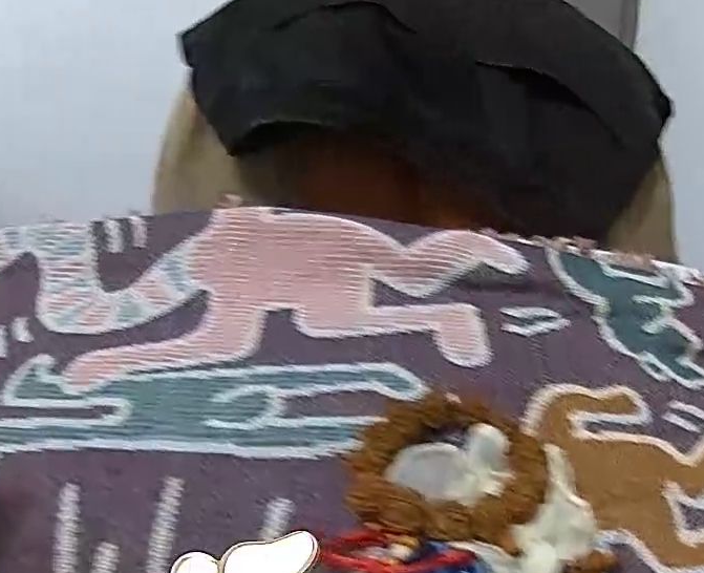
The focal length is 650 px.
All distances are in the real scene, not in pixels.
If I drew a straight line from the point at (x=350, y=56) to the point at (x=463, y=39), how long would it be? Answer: ~115 mm
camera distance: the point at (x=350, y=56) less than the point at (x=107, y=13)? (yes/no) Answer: yes
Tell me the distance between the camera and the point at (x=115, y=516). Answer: ~250 mm
